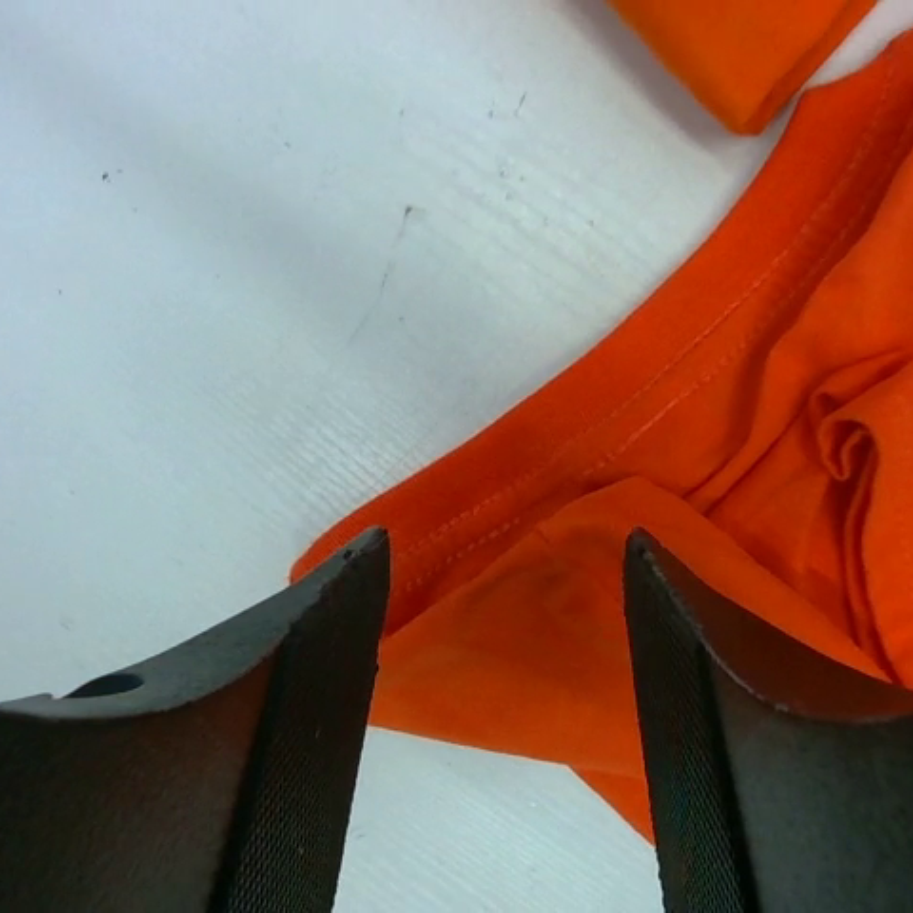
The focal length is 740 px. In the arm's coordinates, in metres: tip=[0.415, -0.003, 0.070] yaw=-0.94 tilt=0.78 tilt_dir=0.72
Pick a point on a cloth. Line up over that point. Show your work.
Cloth: at (862, 413)
Spot straight below the gripper: (515, 556)
Error right in the image ≈ 0.077 m
Error up in the image ≈ 0.034 m
Image right, in the arm's axes = (cos(yaw), sin(yaw)) = (cos(-0.94), sin(-0.94)) = (0.590, -0.808)
Image up, in the arm's axes = (-sin(yaw), cos(yaw)) = (0.808, 0.590)
Move = error right × image right + error up × image up = 0.077 × (0.590, -0.808) + 0.034 × (0.808, 0.590) = (0.073, -0.042) m
New position = tip + move = (0.415, -0.003) + (0.073, -0.042) = (0.488, -0.045) m
Length of the move = √(0.073² + (-0.042)²) = 0.084 m
Lined up already (within 0.02 m)? 0.084 ≥ 0.02, so no
